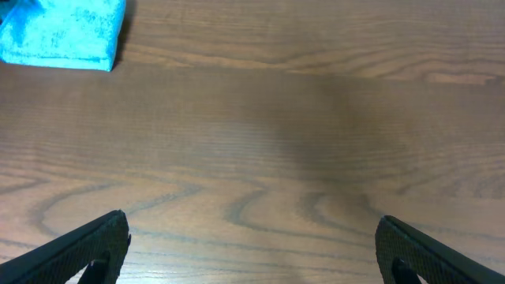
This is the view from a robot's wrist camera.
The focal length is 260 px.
Estimate how far the cloth at <58, 32> sits to the left or right of the gripper tips.
Answer: 264 mm to the left
vertical offset, wrist-cam image, gripper line to the cloth at <58, 32>
Answer: 62 mm up
So how far away from us is the cloth at <58, 32> in this picture?
Answer: 346 mm
